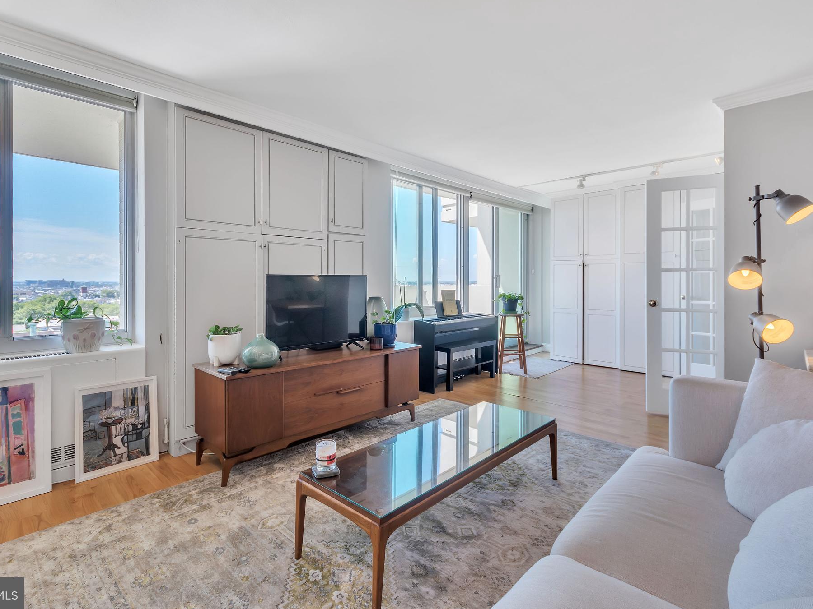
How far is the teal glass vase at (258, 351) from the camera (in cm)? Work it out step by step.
Opposite edges: (241, 354), (279, 354)
Real size ~ 25.4 cm
Size in the image = 279 - 241 = 38 px
Focal length ~ 400 px
Distance from the camera = focal length * real size / size in the image = 400 * 25.4 / 38 = 267.4 cm
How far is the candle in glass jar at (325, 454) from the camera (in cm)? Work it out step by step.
Opposite edges: (325, 439), (325, 470)
Real size ~ 12.9 cm
Size in the image = 470 - 439 = 31 px
Distance from the camera = focal length * real size / size in the image = 400 * 12.9 / 31 = 166.5 cm
